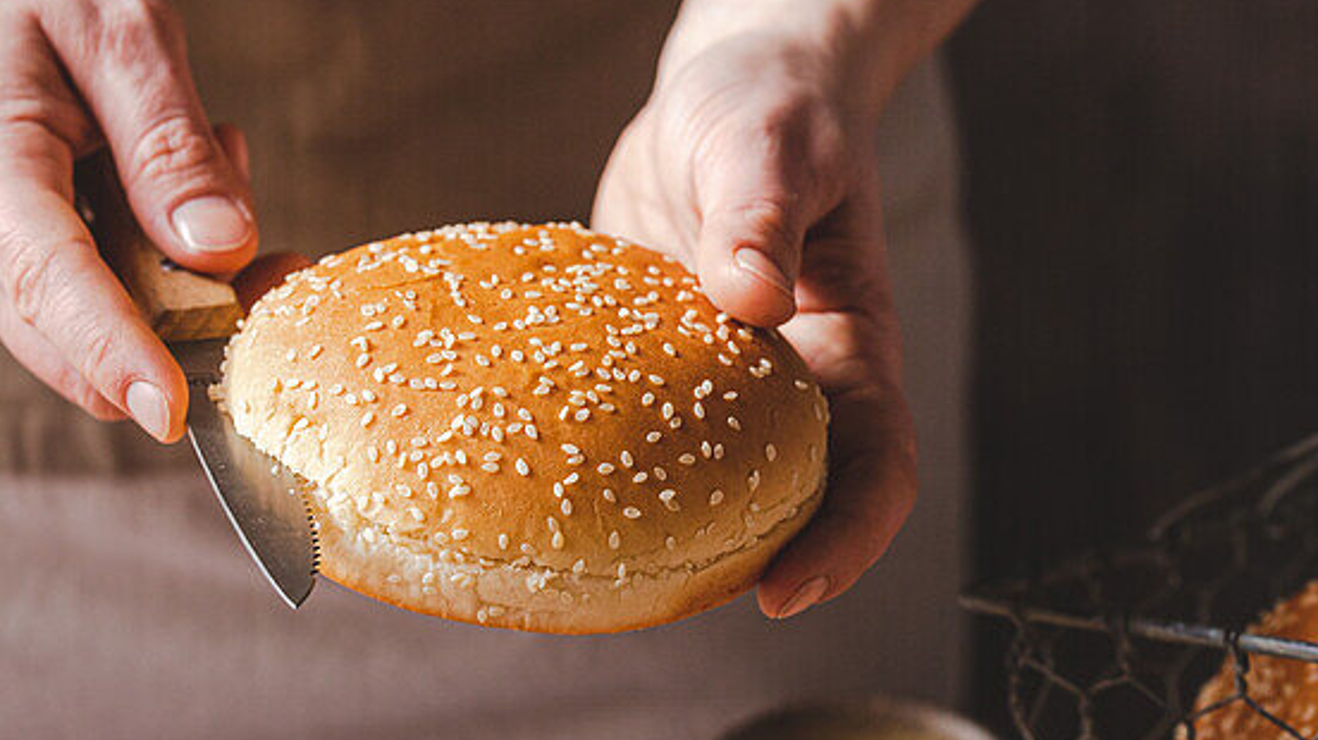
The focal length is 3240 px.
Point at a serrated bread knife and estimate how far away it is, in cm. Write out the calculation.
Position in the image: (199, 364)
Endpoints: (99, 158), (304, 600)
Span in the image = √((304 - 99)² + (600 - 158)²) = 487 px
Physical span ≈ 9.4 cm
Depth = focal length · physical span / span in the image = 3240 · 9.4 / 487 = 62.5 cm
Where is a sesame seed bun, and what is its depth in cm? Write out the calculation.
Position in the image: (526, 428)
Endpoints: (228, 366), (822, 485)
Span in the image = √((822 - 228)² + (485 - 366)²) = 606 px
Physical span ≈ 11.0 cm
Depth = focal length · physical span / span in the image = 3240 · 11.0 / 606 = 58.8 cm
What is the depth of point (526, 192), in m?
0.814
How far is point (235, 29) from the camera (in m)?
0.778
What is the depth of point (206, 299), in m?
0.635
